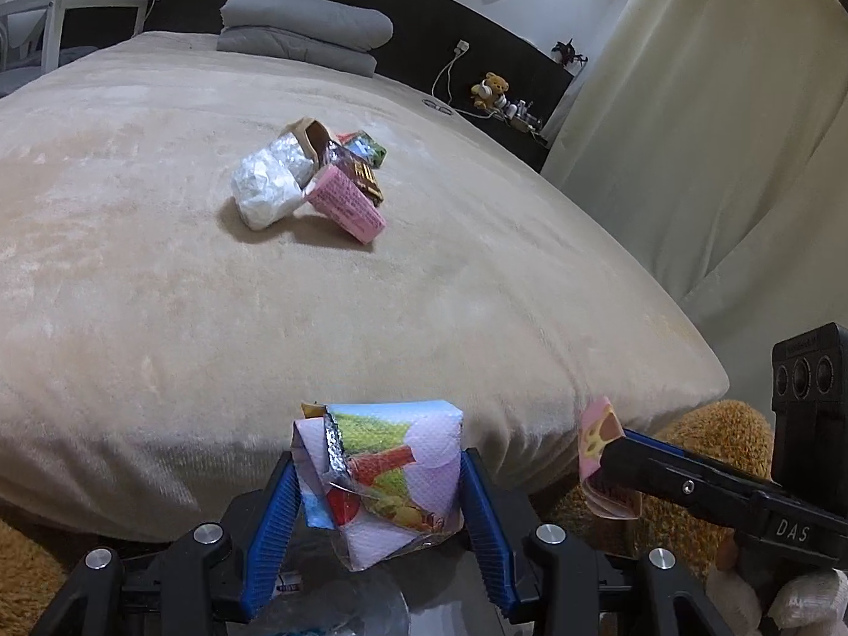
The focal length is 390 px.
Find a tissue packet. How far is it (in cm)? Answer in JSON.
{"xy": [378, 469], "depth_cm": 10.0}
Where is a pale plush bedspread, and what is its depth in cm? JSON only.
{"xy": [98, 352], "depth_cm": 15.7}
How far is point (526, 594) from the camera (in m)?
0.063
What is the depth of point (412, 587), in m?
0.587
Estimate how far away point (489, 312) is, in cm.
31.5
